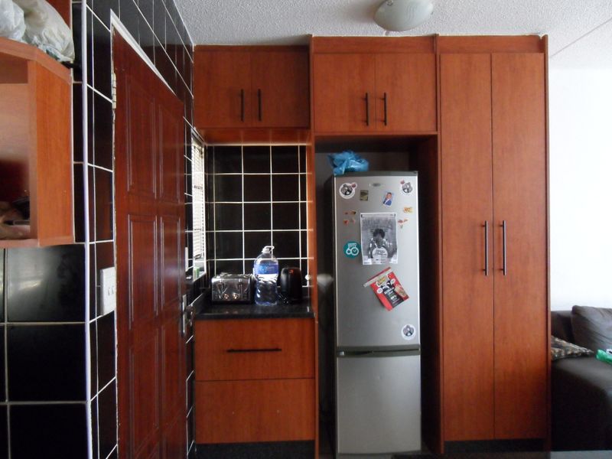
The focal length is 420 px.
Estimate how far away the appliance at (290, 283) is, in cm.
291.5
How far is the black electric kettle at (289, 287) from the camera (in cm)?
291.5
